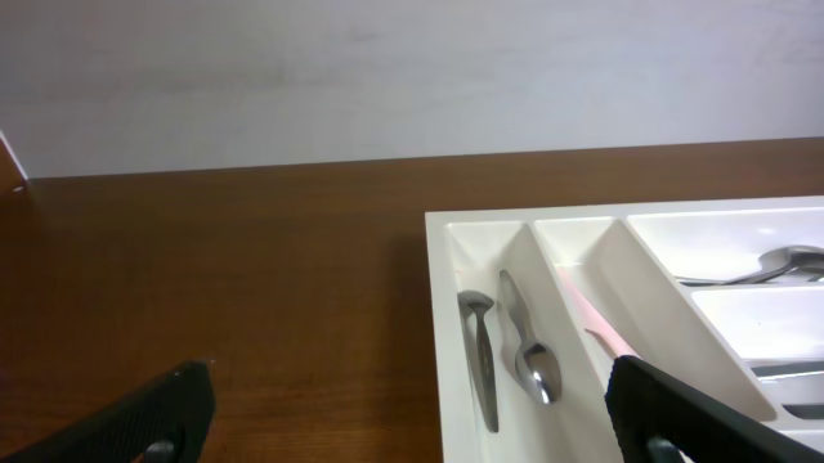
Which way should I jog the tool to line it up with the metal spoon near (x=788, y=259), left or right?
Right!
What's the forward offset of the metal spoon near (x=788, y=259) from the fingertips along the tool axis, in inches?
That'd be 10.0 inches.
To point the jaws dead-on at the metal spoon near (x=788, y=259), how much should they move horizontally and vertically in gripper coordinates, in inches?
Shift 13.3 inches to the right and 4.4 inches down.
